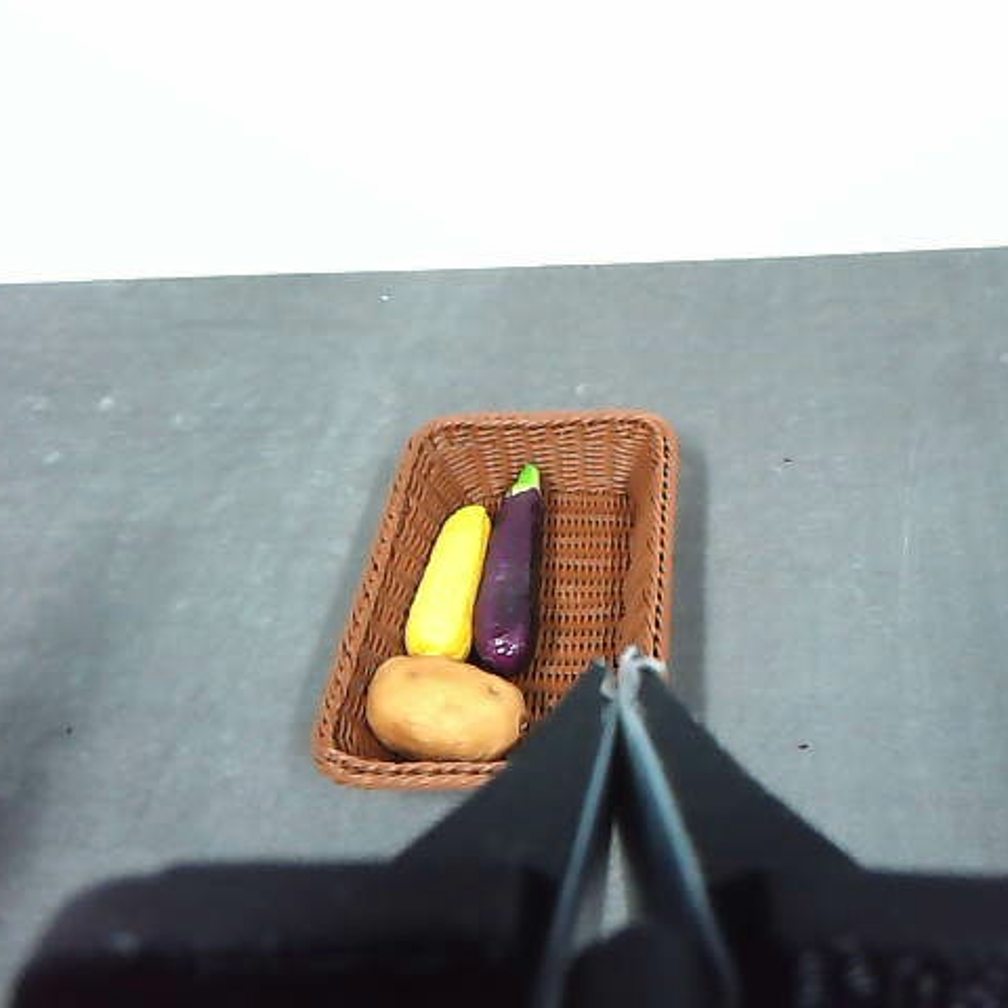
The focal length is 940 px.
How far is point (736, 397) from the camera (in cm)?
76.8
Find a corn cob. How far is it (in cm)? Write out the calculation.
Location: (448, 582)
Edges: (422, 575), (480, 585)
Span in the image = √((480 - 422)² + (585 - 575)²) = 59 px
Physical span ≈ 3.7 cm
Depth = focal length × physical span / span in the image = 940 × 3.7 / 59 = 58.9 cm
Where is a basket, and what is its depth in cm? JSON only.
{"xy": [589, 557], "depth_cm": 65.5}
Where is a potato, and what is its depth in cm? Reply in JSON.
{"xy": [444, 710], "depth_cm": 51.3}
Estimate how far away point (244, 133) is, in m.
0.819
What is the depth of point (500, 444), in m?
0.678
